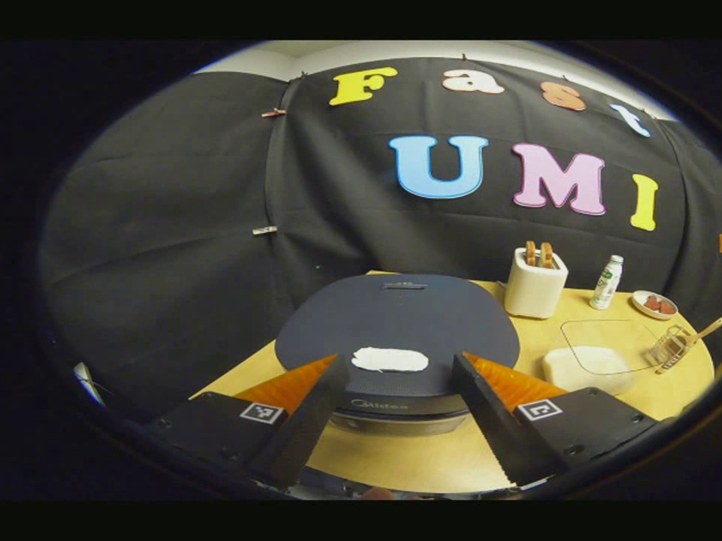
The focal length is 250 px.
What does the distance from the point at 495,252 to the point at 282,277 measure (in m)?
0.909

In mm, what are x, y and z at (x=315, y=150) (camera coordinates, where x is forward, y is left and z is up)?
(807, 191, 518)

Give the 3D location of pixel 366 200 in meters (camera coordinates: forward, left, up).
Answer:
(0.820, -0.015, 0.283)

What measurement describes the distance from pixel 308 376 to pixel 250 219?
3.063 feet

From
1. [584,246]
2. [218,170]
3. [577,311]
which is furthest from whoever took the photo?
[218,170]

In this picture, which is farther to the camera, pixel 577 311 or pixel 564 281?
pixel 577 311

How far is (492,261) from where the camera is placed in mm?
730

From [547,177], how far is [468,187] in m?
0.286

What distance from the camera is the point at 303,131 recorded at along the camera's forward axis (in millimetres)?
801

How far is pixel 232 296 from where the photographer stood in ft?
2.864

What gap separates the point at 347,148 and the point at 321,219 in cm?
33.2

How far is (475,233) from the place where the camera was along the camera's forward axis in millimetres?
726

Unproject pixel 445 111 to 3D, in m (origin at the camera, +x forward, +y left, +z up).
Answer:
(0.611, -0.260, 0.622)

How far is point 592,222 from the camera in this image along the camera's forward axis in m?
0.513

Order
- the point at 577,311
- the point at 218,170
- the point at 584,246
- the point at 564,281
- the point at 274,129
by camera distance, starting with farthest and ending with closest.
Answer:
the point at 274,129 > the point at 218,170 > the point at 584,246 > the point at 577,311 > the point at 564,281

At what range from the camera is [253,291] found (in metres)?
0.963

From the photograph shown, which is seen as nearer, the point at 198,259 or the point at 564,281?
the point at 564,281

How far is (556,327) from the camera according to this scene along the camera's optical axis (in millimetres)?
438

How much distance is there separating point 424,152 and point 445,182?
0.454 feet

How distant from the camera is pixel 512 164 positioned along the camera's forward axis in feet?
1.945

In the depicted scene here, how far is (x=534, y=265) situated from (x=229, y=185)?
104.3 cm

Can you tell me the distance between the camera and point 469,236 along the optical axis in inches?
29.08

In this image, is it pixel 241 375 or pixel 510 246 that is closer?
pixel 241 375
